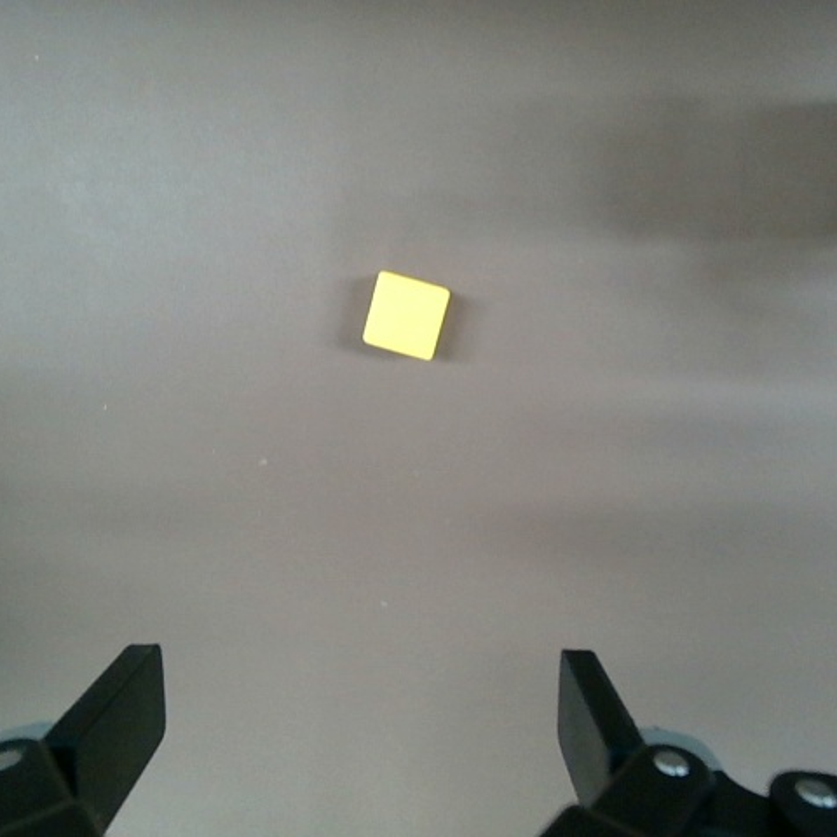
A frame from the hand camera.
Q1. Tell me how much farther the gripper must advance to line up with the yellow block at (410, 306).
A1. 30.9 cm ahead.

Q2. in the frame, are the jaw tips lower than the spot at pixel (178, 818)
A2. No.

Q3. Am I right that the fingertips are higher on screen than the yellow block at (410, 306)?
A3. No.

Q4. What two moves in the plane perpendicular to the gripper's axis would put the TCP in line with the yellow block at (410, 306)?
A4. Shift 1.2 cm right and 10.3 cm up.

